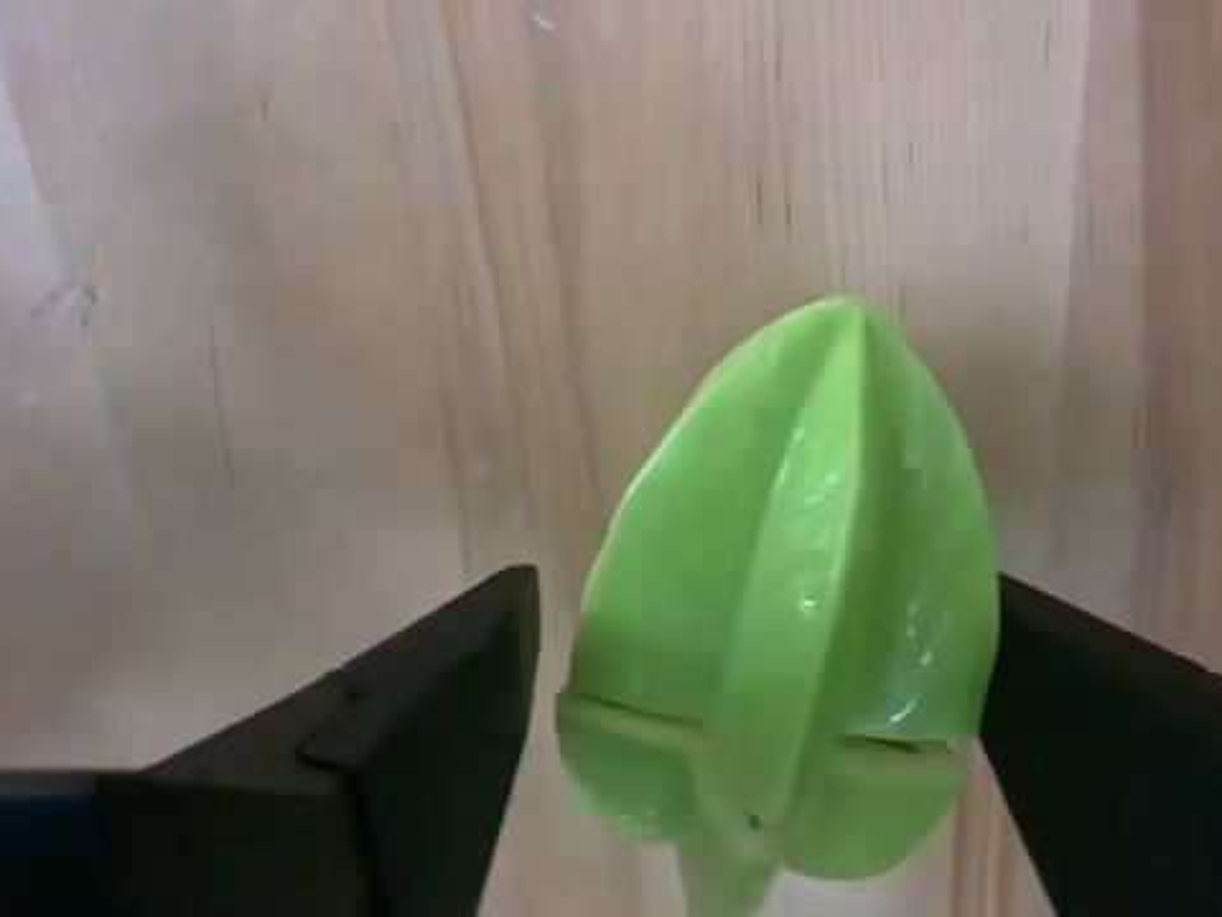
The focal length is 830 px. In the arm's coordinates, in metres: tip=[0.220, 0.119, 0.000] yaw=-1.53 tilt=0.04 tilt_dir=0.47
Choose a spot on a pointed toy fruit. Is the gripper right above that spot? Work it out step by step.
Pointed toy fruit: pixel (785, 599)
Spot straight below the gripper: (764, 610)
Error right in the image ~ 0.000 m
Error up in the image ~ 0.012 m
Image right, in the arm's axes = (cos(yaw), sin(yaw)) = (cos(-1.53), sin(-1.53)) = (0.041, -0.999)
Image up, in the arm's axes = (-sin(yaw), cos(yaw)) = (0.999, 0.041)
Move = error right * image right + error up * image up = 0.000 * (0.041, -0.999) + 0.012 * (0.999, 0.041) = (0.012, 0.000) m
Goal = tip + move = (0.220, 0.119) + (0.012, 0.000) = (0.232, 0.119) m
Length of the move = sqrt(0.012**2 + 0.000**2) = 0.012 m
Lined up (within 0.02 m)? 0.012 < 0.02, so yes
